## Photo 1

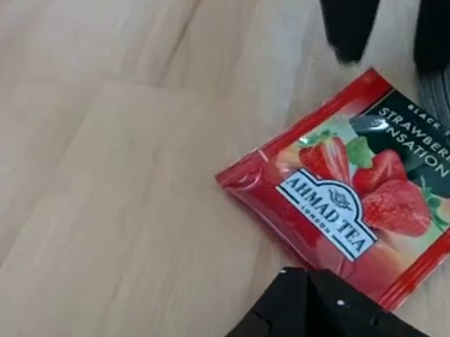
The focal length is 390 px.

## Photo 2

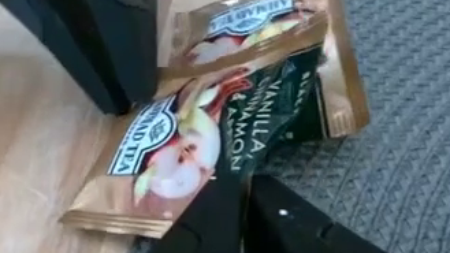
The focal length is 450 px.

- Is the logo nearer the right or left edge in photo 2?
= left
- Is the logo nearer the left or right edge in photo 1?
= right
